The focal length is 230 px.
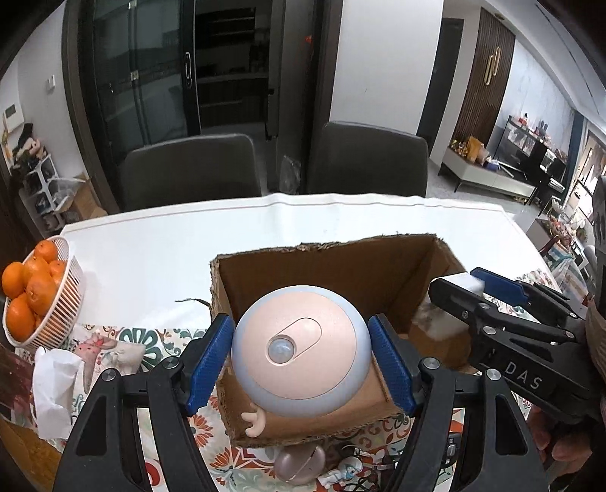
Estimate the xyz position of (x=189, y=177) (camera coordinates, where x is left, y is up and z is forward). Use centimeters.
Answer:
(26.5, 19.1, 49.1)

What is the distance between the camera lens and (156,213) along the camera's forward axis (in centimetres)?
44.6

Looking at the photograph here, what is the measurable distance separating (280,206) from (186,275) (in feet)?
0.77

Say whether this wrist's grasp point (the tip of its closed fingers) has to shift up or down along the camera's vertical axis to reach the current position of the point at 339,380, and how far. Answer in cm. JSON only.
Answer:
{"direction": "down", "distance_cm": 1.9}

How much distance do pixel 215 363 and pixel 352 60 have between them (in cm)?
132.3

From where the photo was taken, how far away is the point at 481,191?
83.60 inches

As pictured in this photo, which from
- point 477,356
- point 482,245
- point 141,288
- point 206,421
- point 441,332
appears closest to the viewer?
point 477,356

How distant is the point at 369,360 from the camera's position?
0.10 meters

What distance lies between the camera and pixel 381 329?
10.0 centimetres

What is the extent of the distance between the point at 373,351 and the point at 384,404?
19.0cm

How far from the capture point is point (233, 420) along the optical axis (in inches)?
4.81

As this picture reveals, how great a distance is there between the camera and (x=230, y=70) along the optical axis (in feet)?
7.12

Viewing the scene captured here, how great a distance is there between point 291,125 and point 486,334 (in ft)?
5.02

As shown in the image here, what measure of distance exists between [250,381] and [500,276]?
0.624 ft

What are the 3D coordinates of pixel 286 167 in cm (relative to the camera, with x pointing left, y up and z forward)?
(9.3, 62.2, 152.7)

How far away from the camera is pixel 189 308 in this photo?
1.020 feet

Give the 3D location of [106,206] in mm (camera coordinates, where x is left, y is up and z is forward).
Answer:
(1392, 363, 1209)

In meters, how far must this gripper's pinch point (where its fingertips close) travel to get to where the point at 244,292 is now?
0.10

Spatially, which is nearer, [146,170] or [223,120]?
[146,170]

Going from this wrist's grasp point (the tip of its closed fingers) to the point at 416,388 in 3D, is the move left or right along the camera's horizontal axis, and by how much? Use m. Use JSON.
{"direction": "right", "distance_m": 0.041}

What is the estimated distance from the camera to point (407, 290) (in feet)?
0.92

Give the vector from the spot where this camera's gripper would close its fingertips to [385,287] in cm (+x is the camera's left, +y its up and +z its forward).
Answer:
(-10.4, -0.2, 13.9)

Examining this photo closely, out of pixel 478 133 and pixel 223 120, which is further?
pixel 223 120

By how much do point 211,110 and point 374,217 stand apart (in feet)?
9.81

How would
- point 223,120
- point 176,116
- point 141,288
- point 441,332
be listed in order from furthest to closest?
point 223,120, point 176,116, point 141,288, point 441,332

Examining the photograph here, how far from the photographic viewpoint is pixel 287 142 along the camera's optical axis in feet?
4.65
